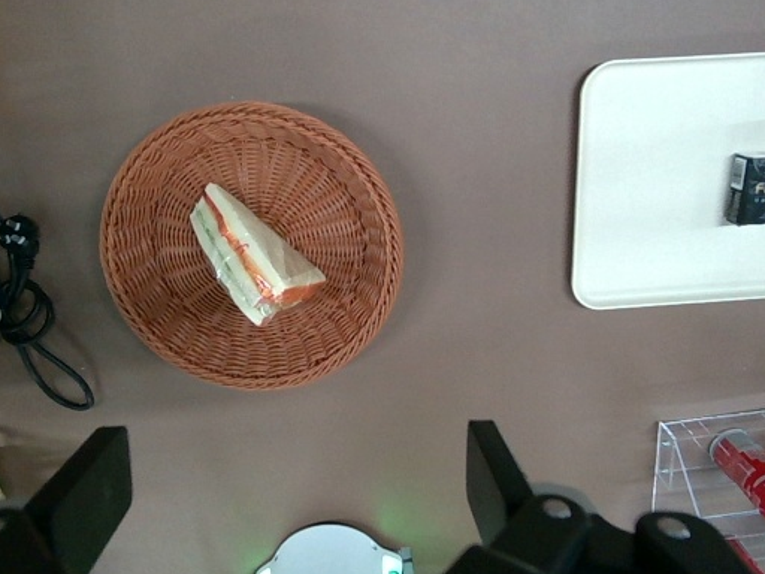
If you could just squeeze the reddish-brown wicker basket near x=162, y=284 through an opening, would the small black box near x=759, y=190 make it through that same opening? Answer: Yes
If you pull the cream tray near x=655, y=217 toward the centre of the photo, on which side of it are you, left or right? Answer: Left
If you ran np.fliplr on the photo, which side would the small black box near x=759, y=190 appear on, left or right? Answer: Left
With only a small cloth at hand, which would be harder to cover completely, the reddish-brown wicker basket near x=162, y=284 or the small black box near x=759, y=190? Answer: The reddish-brown wicker basket
